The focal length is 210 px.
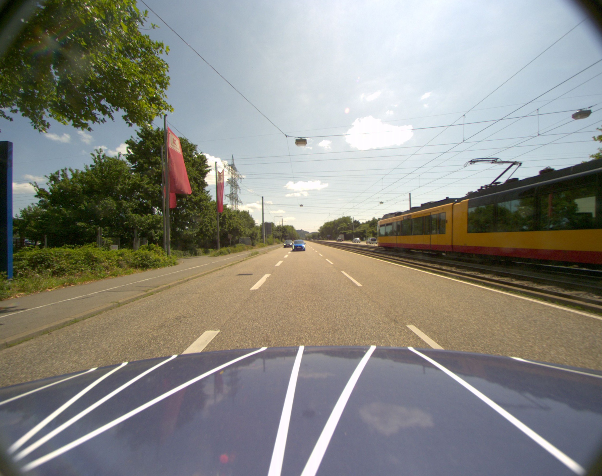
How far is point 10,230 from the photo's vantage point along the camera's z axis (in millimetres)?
6668

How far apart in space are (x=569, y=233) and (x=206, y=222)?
95.1ft

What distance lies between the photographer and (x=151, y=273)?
1098 centimetres

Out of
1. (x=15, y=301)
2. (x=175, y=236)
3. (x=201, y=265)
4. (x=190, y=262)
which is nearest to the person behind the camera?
(x=15, y=301)

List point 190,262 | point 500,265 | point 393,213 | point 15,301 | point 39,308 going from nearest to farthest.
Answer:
point 39,308 < point 15,301 < point 500,265 < point 190,262 < point 393,213

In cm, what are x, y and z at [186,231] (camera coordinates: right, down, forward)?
(-1240, -93, 2267)

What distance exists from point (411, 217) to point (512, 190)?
25.8 ft

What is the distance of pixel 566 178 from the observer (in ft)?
23.1

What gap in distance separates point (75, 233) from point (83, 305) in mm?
16802

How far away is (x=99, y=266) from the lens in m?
9.50

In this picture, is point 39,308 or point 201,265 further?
point 201,265

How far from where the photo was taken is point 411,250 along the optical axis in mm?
17470

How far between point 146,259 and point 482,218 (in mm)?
17412

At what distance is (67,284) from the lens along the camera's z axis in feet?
24.5

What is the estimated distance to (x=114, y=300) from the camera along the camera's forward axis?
19.6ft

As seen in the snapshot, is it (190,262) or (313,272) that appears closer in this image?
(313,272)

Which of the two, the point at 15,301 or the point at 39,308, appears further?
the point at 15,301

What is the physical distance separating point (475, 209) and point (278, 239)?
2560 inches

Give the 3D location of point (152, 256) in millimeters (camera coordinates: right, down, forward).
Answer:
(-8668, 928, 12249)

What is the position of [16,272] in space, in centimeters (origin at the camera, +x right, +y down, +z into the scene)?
(-1022, 115, 757)

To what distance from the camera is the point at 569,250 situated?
681 centimetres

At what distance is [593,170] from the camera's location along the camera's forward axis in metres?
6.38

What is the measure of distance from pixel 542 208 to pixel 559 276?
12.1ft
